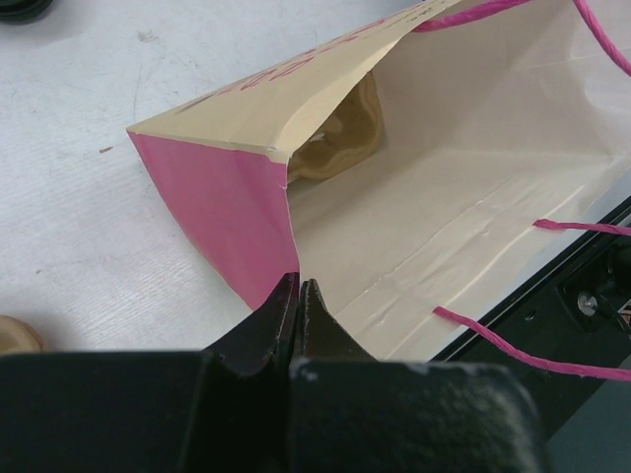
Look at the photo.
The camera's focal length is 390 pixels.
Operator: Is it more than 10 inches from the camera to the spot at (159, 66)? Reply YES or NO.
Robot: YES.
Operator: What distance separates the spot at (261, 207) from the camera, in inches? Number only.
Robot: 5.3
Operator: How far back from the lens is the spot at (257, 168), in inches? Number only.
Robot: 4.7
